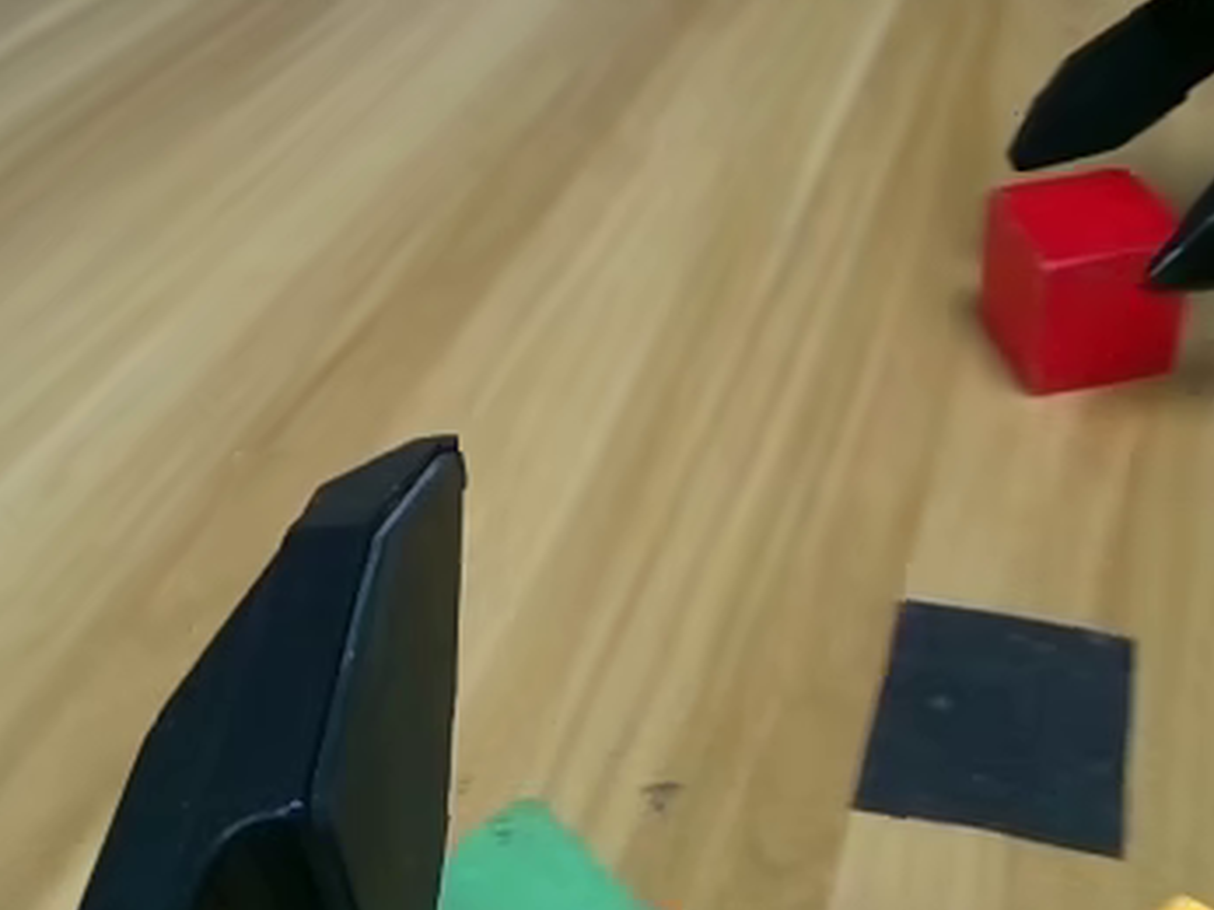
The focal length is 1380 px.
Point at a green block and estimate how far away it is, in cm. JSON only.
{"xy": [523, 883], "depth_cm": 20.0}
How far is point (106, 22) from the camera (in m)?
0.593
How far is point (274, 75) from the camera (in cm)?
54.0
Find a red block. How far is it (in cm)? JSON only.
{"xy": [1068, 306], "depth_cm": 33.4}
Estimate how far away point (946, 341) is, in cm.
37.2
